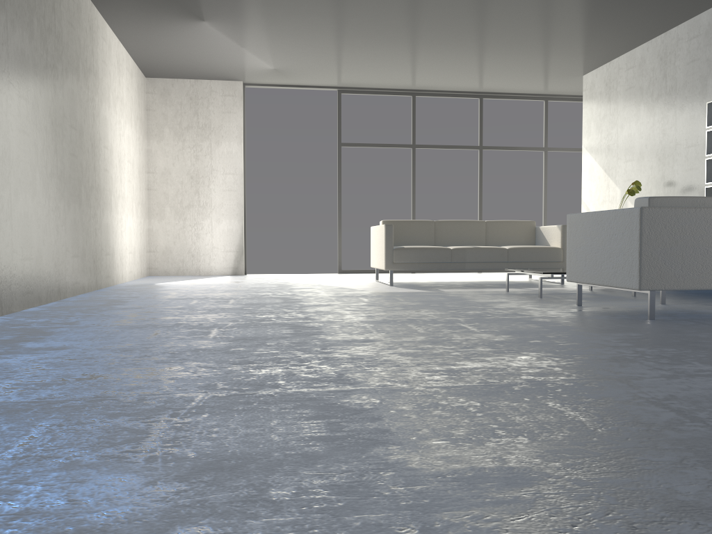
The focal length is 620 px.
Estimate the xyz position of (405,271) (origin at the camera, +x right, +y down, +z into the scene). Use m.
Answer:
(0.69, 0.06, 8.50)

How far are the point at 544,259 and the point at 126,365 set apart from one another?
190 inches

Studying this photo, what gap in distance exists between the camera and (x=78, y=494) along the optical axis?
0.99 meters

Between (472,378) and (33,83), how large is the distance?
356cm

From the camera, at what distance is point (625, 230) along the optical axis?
3342 mm

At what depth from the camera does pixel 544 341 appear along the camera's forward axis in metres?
2.53

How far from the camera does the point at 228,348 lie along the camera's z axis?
239cm

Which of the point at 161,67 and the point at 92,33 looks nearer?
the point at 92,33

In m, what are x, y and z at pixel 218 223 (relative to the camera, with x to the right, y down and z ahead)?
(-1.77, -0.56, 7.95)

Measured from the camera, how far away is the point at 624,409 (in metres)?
1.49

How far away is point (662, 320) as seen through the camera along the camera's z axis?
126 inches

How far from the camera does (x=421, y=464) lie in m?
1.12

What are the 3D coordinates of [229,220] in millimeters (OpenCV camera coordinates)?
(-1639, -606, 7966)

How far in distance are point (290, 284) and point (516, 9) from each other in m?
3.32

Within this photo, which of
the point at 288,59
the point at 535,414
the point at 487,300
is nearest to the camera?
the point at 535,414

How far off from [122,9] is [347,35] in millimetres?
2116

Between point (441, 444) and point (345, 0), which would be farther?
point (345, 0)

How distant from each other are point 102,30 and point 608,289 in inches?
202

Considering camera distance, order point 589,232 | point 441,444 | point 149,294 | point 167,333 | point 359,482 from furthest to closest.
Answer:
point 149,294 > point 589,232 > point 167,333 > point 441,444 > point 359,482

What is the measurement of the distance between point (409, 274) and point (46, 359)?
6.31m

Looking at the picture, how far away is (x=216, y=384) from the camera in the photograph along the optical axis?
1769mm

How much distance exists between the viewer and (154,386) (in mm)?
1744
